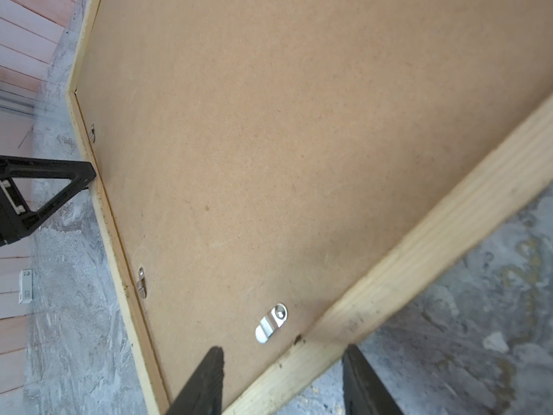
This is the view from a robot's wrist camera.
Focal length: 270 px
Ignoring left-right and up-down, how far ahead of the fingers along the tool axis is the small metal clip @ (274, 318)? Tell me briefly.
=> That'd be 33 mm.
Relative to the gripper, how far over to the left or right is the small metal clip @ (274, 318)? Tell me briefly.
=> From here, 2 mm to the left.
